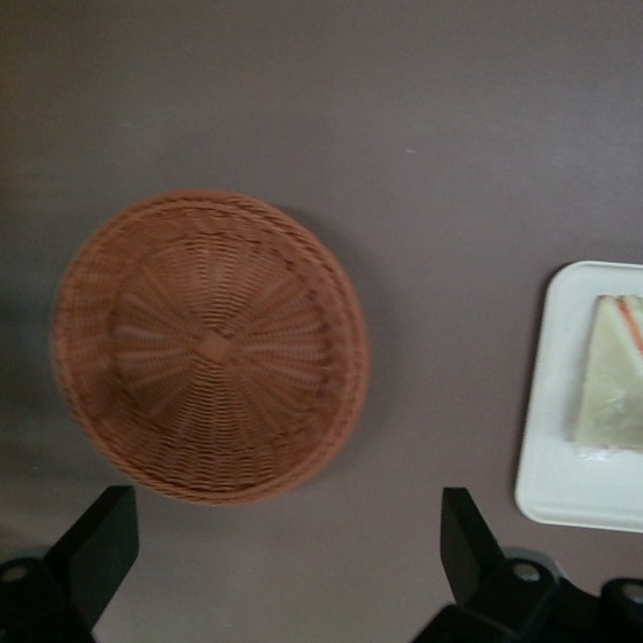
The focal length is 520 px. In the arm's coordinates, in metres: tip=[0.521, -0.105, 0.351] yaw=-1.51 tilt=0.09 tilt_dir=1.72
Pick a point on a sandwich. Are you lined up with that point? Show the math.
Sandwich: pixel (636, 383)
Going straight down, the gripper lands at: (345, 329)
Error right in the picture: about 0.275 m
Error up in the picture: about -0.062 m
Picture right, in the arm's axes = (cos(yaw), sin(yaw)) = (cos(-1.51), sin(-1.51)) = (0.061, -0.998)
Picture up, in the arm's axes = (-sin(yaw), cos(yaw)) = (0.998, 0.061)
Move = error right * picture right + error up * picture up = 0.275 * (0.061, -0.998) + (-0.062) * (0.998, 0.061) = (-0.045, -0.278) m
New position = tip + move = (0.521, -0.105) + (-0.045, -0.278) = (0.476, -0.383) m
Length of the move = sqrt((-0.045)^2 + (-0.278)^2) = 0.282 m
Lined up (within 0.02 m)? 0.282 >= 0.02, so no
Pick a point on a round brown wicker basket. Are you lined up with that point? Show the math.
Round brown wicker basket: pixel (210, 363)
Going straight down, the gripper lands at: (345, 329)
Error right in the picture: about -0.135 m
Error up in the picture: about -0.041 m
Picture right, in the arm's axes = (cos(yaw), sin(yaw)) = (cos(-1.51), sin(-1.51)) = (0.061, -0.998)
Picture up, in the arm's axes = (-sin(yaw), cos(yaw)) = (0.998, 0.061)
Move = error right * picture right + error up * picture up = -0.135 * (0.061, -0.998) + (-0.041) * (0.998, 0.061) = (-0.049, 0.132) m
New position = tip + move = (0.521, -0.105) + (-0.049, 0.132) = (0.472, 0.027) m
Length of the move = sqrt((-0.049)^2 + 0.132^2) = 0.141 m
Lined up (within 0.02 m)? 0.141 >= 0.02, so no
